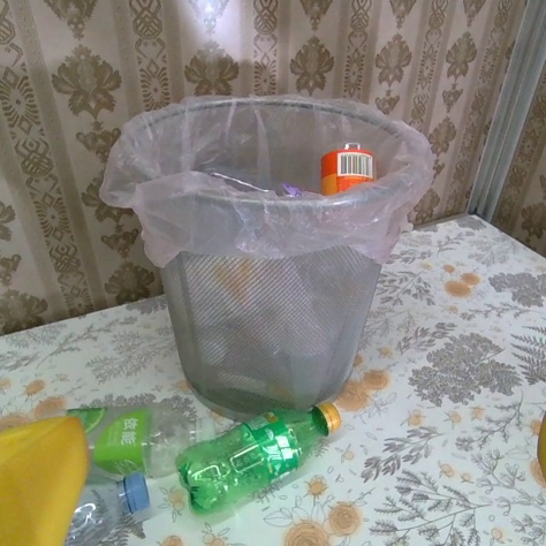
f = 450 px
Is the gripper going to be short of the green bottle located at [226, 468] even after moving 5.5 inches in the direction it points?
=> yes
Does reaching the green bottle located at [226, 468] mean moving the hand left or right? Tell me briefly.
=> Left!
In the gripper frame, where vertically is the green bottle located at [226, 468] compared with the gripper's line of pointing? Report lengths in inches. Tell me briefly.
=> 10.0 inches down in the tool frame.
